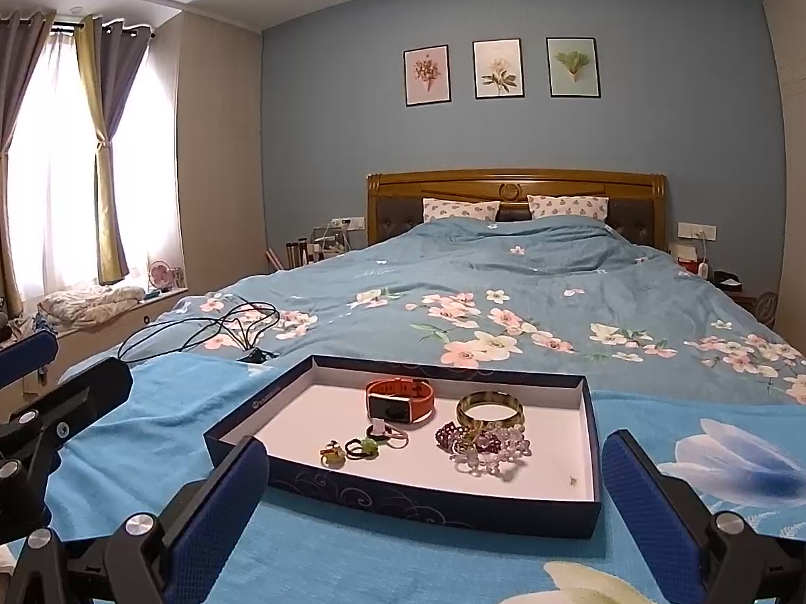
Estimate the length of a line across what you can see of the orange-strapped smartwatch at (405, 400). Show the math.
Real size: about 6.3 cm
Edges: (366, 400), (434, 400)
Size in pixels = 434 - 366 = 68 px
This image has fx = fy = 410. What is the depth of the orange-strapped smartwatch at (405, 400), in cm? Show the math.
Depth = focal length * real size / size in pixels = 410 * 6.3 / 68 = 38.0 cm
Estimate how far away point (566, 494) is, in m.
0.27
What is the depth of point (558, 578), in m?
0.20
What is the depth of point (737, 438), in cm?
29.2
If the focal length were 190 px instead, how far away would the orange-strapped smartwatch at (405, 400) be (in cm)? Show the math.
Depth = focal length * real size / size in pixels = 190 * 6.3 / 68 = 17.6 cm
